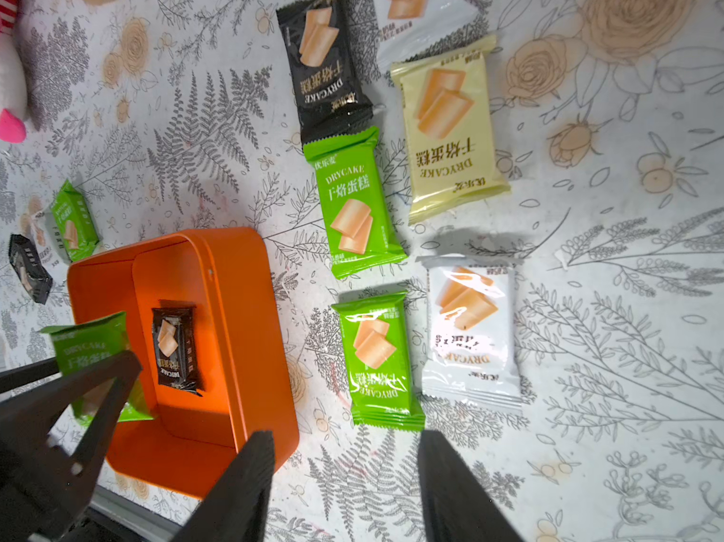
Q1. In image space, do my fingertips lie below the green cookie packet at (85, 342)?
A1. Yes.

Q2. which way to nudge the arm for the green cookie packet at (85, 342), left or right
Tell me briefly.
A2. Left, I think.

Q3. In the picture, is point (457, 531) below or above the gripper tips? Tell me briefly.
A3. Point (457, 531) appears below the gripper tips in the picture.

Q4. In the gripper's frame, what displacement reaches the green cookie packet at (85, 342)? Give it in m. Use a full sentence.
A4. The gripper should go 0.173 metres to the left, 0.048 metres down and 0.103 metres forward.

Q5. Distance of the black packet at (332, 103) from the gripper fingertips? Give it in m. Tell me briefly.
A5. The fingertips are 0.173 metres from the black packet at (332, 103).

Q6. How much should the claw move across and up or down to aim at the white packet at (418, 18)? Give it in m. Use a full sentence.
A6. Move 0.036 metres to the right and 0.121 metres up to align with the white packet at (418, 18).

